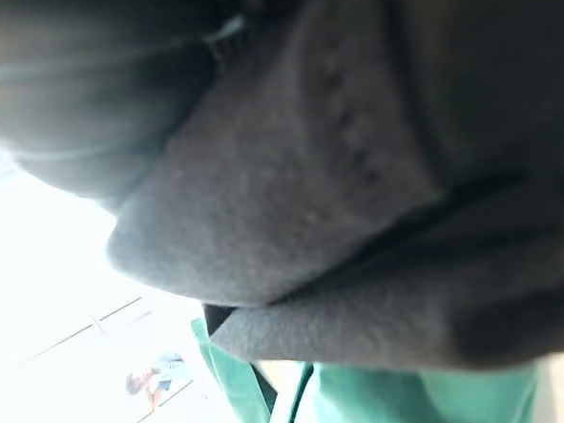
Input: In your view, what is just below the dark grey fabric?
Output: Some green cloth is just below the dark grey fabric.
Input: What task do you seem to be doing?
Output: Handling cloth or clothing
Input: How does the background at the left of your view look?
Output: It is a very bright, washed-out white area with a few thin dark lines.
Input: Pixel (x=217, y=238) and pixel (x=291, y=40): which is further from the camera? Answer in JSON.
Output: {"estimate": "pixel (x=217, y=238)"}
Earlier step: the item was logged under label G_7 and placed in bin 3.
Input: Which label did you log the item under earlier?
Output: The item was logged under label G_7.
